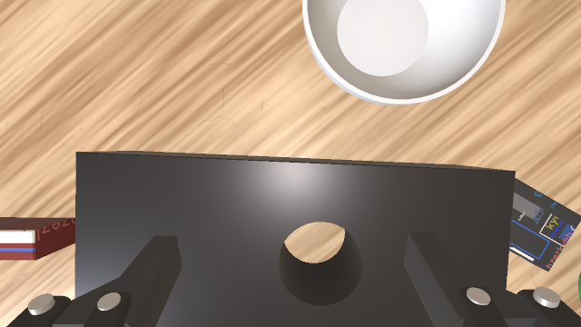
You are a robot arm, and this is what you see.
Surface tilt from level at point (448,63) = 56 deg
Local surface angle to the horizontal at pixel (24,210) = 0 deg
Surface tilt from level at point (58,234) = 90 deg
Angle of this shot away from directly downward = 3 deg
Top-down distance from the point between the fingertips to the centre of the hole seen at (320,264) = 2.3cm
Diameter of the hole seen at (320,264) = 3.8cm
